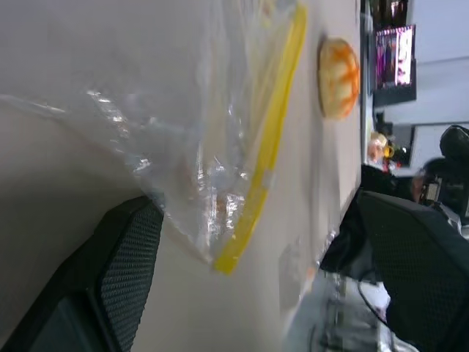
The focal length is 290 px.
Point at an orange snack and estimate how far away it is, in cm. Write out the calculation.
Pixel: (339, 66)
Endpoints: (339, 39), (339, 118)
Apparent size = 118 - 39 = 79 px
Actual size ≈ 8.6 cm
Depth = focal length * actual size / apparent size = 290 * 8.6 / 79 = 31.6 cm
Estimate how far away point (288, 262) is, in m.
0.245
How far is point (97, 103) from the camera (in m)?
0.080
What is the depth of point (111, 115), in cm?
8.3
